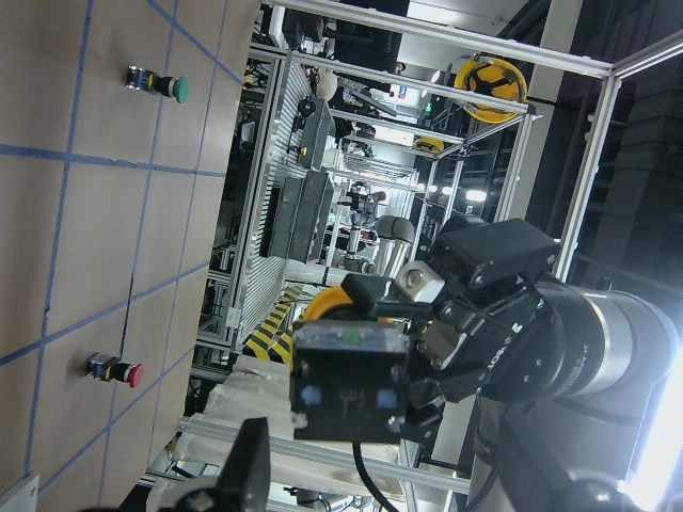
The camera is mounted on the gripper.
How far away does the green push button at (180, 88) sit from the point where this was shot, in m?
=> 0.707 m.
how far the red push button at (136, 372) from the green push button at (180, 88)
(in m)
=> 0.446 m.
